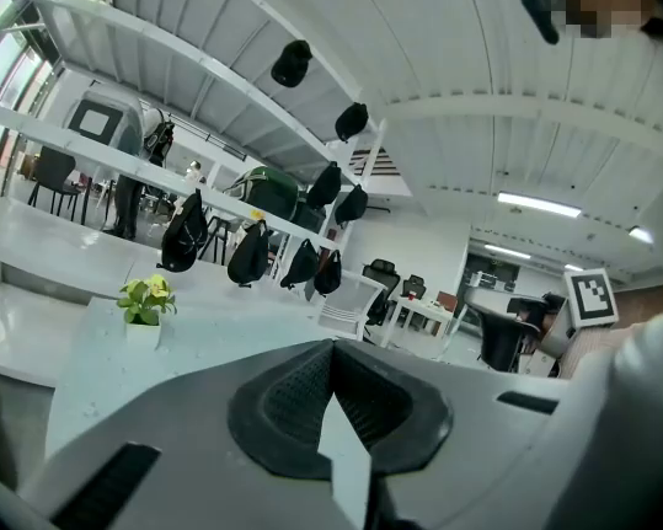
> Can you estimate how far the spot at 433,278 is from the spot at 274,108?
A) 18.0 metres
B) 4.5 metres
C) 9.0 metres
B
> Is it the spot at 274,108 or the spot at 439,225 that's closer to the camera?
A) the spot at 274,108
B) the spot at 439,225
A
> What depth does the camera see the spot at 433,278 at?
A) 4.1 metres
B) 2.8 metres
A
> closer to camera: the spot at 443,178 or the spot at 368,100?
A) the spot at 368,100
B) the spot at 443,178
A
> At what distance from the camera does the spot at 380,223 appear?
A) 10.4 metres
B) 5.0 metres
B
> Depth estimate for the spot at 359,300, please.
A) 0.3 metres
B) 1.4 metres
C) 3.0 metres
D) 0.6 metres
B
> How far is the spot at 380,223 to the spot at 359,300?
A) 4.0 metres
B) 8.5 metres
A
